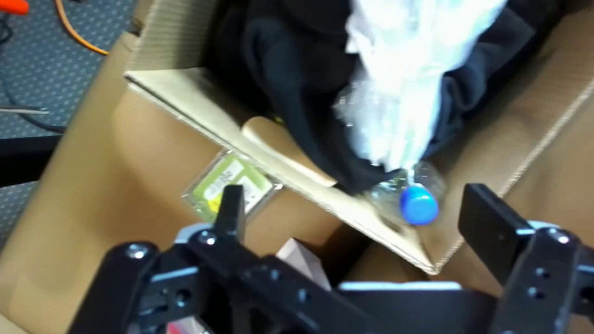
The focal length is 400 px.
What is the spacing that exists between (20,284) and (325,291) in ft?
2.688

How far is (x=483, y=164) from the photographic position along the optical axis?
1.186 feet

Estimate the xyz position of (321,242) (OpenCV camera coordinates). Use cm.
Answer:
(3.8, 11.7, 62.7)

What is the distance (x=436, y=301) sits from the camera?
0.095 meters

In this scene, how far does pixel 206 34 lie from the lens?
0.465 metres

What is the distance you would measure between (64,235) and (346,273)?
476 mm

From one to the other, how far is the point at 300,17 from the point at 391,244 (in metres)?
0.204

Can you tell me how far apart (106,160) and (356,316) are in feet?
2.105

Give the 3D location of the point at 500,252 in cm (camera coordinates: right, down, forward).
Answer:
(6.8, 2.9, 13.8)

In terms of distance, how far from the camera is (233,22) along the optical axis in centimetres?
43.9

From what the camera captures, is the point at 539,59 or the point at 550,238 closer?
the point at 550,238

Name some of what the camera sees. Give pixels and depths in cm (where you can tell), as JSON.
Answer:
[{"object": "blue-capped bottle", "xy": [418, 204], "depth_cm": 35.3}, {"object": "green packet", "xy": [229, 179]}]

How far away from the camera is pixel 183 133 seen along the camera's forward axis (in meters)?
0.595

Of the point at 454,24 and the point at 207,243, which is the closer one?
the point at 207,243

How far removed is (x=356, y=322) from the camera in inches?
3.00

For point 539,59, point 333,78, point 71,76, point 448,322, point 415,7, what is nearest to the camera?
point 448,322

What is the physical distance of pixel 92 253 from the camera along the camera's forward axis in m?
0.658

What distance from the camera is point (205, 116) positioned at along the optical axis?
354 millimetres
